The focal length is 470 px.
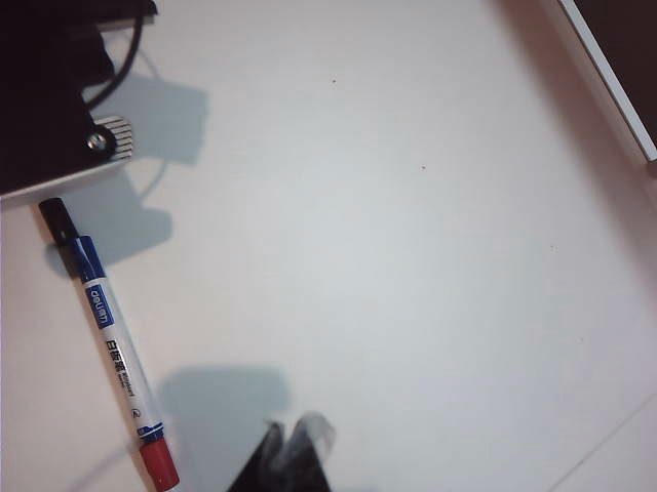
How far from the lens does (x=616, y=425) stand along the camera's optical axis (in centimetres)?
45.1

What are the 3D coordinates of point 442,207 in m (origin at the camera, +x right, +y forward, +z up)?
(0.104, 0.446, 0.035)

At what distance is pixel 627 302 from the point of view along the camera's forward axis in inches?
19.58

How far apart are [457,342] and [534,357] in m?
0.084

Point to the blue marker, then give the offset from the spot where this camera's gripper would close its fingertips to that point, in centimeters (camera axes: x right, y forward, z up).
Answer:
(112, 343), offset (-13.7, 21.3, -2.8)

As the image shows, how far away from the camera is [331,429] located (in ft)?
1.171

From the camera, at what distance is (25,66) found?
0.192 meters

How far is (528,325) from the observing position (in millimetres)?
445

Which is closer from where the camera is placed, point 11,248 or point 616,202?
point 11,248

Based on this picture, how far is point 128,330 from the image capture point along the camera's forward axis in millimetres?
324

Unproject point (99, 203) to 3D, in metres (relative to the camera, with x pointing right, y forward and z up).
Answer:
(-0.171, 0.340, 0.030)

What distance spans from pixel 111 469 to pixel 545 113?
53.1cm

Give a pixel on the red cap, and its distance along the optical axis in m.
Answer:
(158, 467), 0.299 m

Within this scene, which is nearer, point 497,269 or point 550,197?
point 497,269

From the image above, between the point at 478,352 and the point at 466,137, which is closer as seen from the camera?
the point at 478,352

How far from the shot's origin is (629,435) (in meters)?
0.454

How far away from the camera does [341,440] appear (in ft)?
1.173

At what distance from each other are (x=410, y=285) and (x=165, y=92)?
0.260m

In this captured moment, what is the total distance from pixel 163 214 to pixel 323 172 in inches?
5.47
